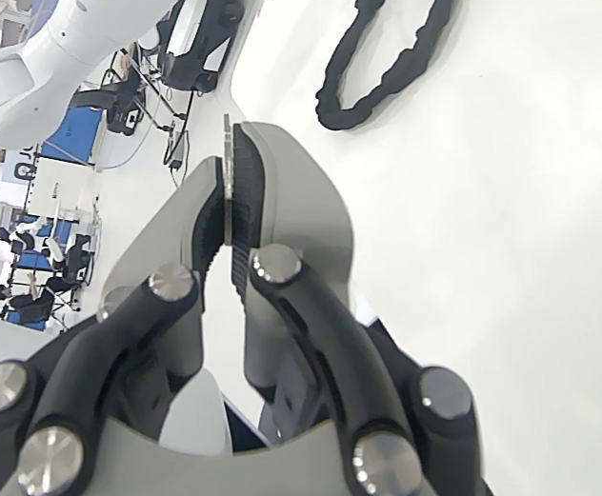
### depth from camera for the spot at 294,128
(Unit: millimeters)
I'd say 611 millimeters.

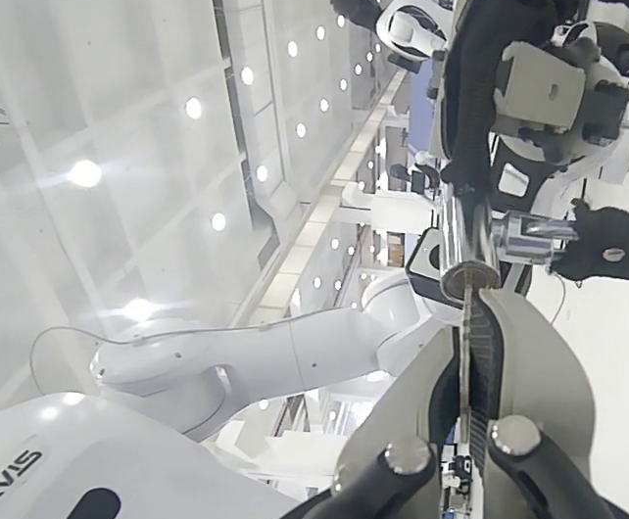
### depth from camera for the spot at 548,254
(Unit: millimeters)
I'd say 161 millimeters.

